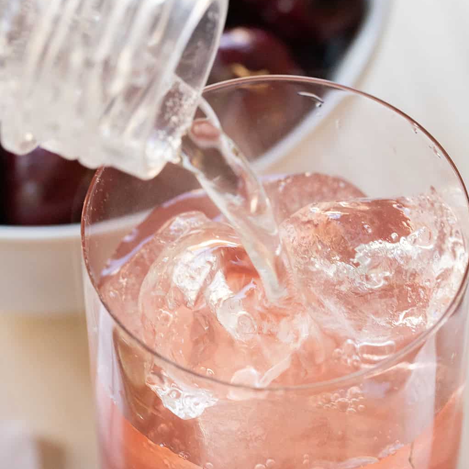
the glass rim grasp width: 7 centimeters.
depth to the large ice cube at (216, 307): 35 centimeters.
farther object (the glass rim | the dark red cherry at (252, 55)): The dark red cherry.
